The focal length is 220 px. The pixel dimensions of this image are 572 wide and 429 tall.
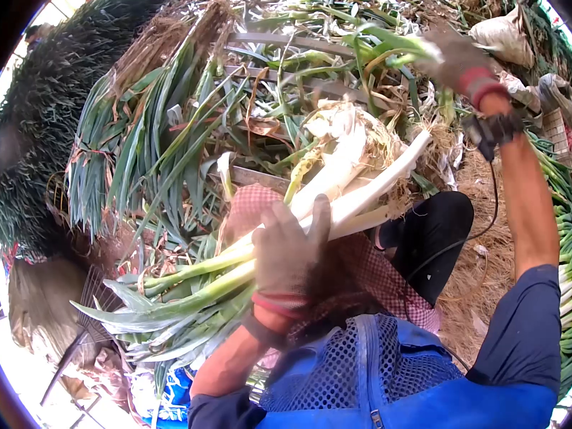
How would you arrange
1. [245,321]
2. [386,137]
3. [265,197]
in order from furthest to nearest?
[265,197], [386,137], [245,321]

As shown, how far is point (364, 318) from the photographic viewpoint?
229 mm

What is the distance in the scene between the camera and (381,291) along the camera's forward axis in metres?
0.393

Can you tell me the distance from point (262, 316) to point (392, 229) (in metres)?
0.486

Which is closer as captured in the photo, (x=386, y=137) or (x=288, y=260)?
(x=288, y=260)

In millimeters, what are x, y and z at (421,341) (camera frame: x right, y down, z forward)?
(184, 178, 223)

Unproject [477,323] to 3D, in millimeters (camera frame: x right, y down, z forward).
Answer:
(590, 343, 419)

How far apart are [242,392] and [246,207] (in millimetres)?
293

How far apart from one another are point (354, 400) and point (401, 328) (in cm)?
12.6

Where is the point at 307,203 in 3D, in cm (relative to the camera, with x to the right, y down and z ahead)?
(3.2, -1.7, 32.2)

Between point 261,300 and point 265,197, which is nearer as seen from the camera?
point 261,300

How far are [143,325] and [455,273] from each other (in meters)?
0.956

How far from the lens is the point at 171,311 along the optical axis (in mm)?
263

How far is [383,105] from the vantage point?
0.514 m

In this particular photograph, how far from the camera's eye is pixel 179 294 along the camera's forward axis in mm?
332

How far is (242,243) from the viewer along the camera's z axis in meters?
0.332

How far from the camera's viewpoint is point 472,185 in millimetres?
640

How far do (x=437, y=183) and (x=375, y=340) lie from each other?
83.7 cm

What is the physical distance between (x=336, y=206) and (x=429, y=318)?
1.090ft

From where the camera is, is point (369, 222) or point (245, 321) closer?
point (245, 321)

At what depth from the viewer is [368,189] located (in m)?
0.281

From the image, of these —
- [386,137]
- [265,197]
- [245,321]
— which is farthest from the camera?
[265,197]

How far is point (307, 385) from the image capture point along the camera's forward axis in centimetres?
18.2
